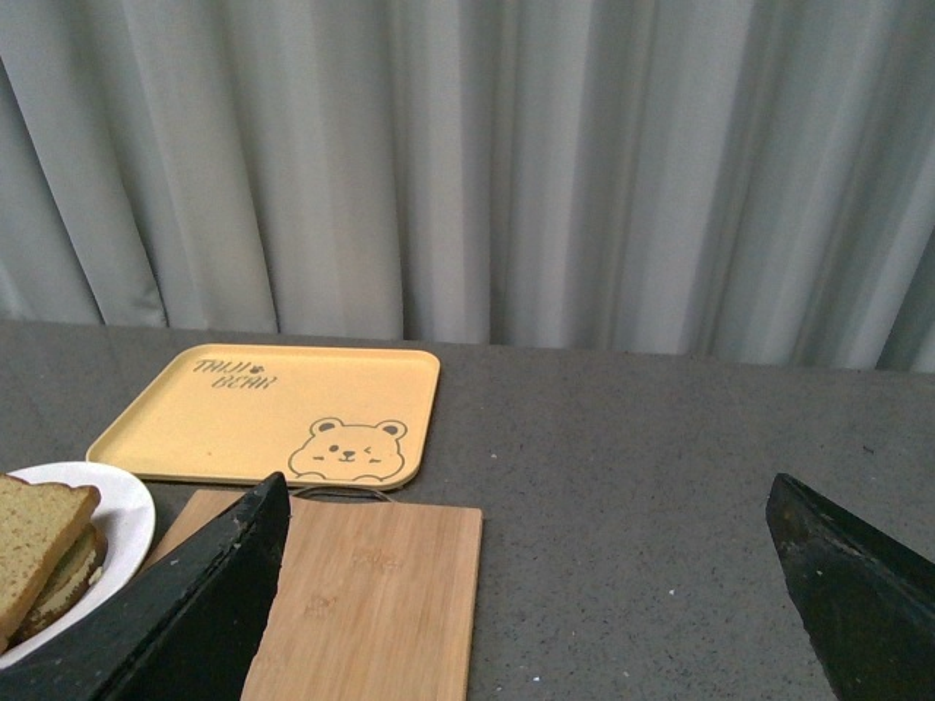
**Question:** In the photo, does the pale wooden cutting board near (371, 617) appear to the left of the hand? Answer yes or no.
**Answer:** yes

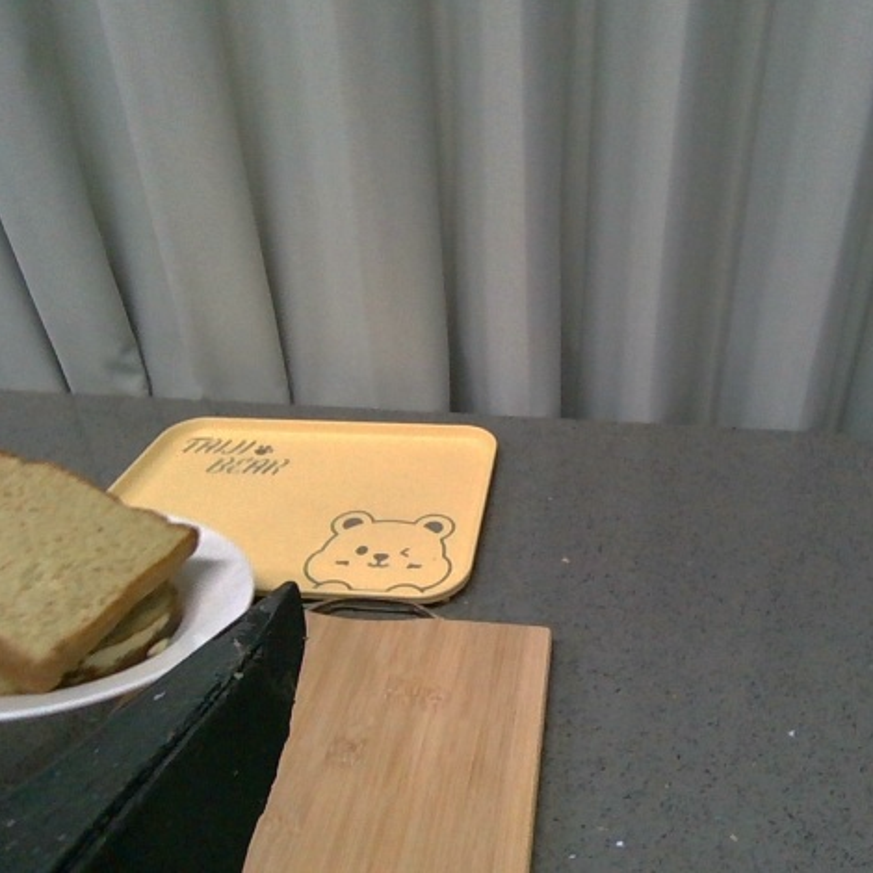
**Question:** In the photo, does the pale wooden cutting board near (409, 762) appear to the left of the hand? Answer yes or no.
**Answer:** yes

